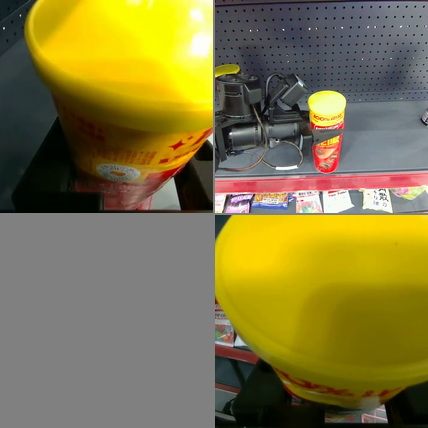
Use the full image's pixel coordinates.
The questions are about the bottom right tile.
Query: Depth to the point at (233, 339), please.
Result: Estimated at 65.2 cm.
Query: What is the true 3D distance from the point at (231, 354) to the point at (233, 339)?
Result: Roughly 5.5 cm.
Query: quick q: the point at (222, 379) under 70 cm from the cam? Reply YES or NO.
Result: NO
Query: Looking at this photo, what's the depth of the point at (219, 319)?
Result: Looks like 66.5 cm.
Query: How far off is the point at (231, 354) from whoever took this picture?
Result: Its depth is about 66.2 cm.
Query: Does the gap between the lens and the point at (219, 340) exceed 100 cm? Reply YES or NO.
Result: NO
